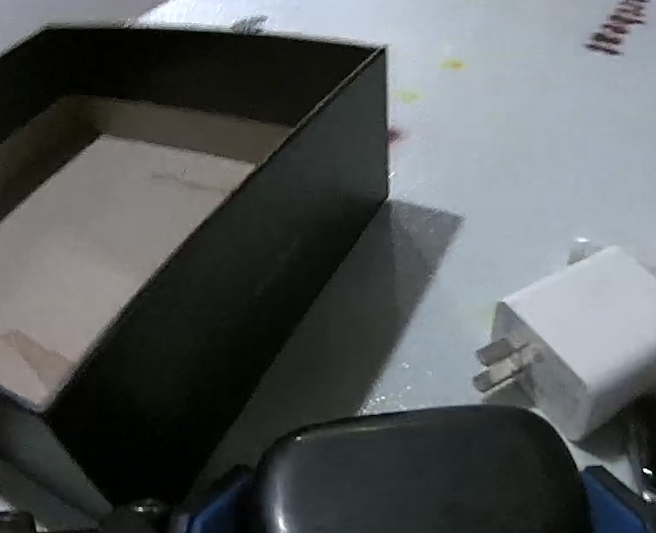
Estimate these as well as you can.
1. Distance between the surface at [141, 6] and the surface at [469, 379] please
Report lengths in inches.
~53.9 inches
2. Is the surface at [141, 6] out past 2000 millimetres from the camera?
no
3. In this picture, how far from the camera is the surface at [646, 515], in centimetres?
~9.2 centimetres
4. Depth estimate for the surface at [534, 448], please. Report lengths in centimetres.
~11.4 centimetres
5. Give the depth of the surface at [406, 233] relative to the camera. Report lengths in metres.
~0.252 metres
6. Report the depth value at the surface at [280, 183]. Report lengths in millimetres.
~180 millimetres
